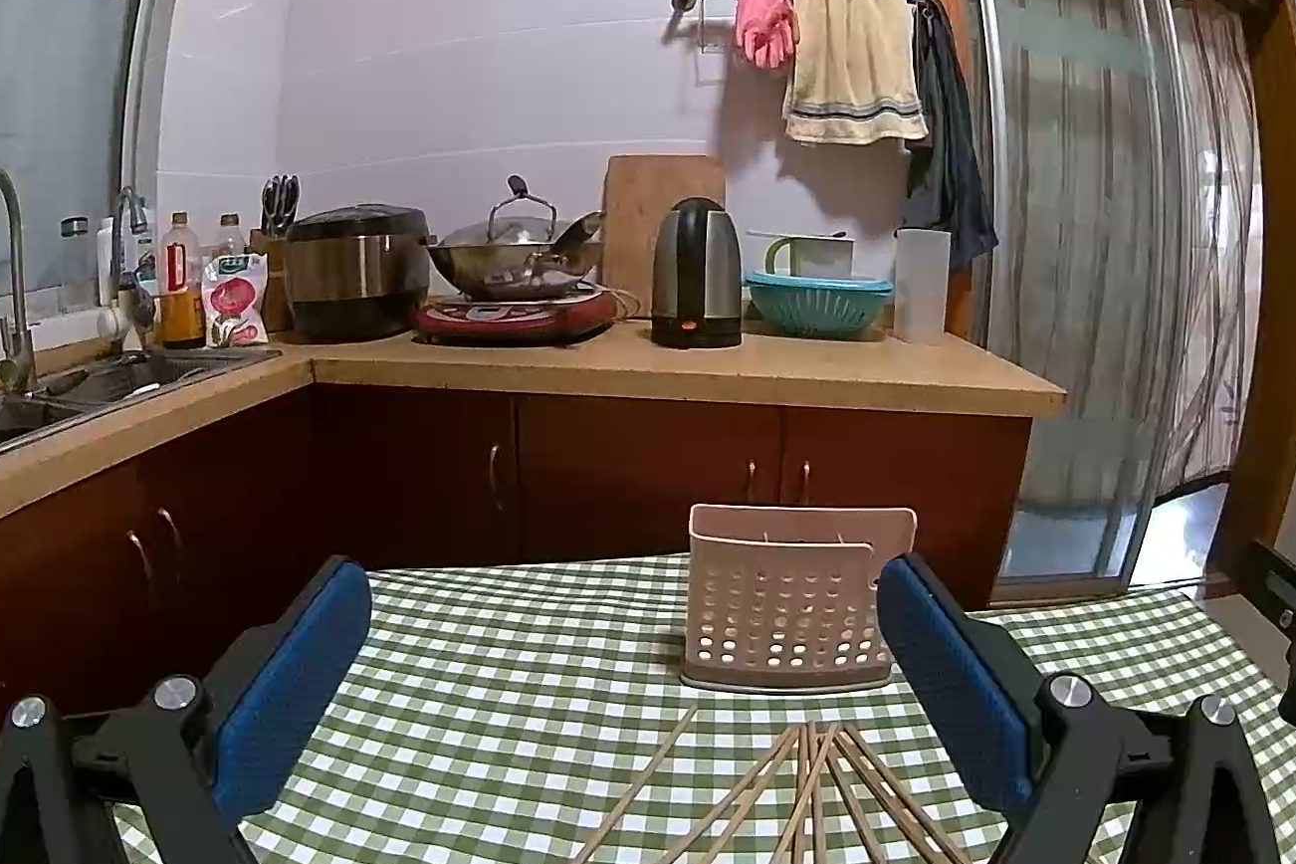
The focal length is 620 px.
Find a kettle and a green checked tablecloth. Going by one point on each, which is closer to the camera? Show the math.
Kettle: at (697, 286), depth ≈ 92.6 cm
Green checked tablecloth: at (478, 704), depth ≈ 44.4 cm
Depths: 44.4 < 92.6
Closer to the camera: green checked tablecloth
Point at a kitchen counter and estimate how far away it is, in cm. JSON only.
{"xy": [677, 365], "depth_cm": 82.9}
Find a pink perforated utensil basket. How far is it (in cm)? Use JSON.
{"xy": [788, 609], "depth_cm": 43.9}
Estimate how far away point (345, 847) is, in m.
0.28
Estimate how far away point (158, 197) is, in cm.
105.5
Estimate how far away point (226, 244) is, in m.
1.05
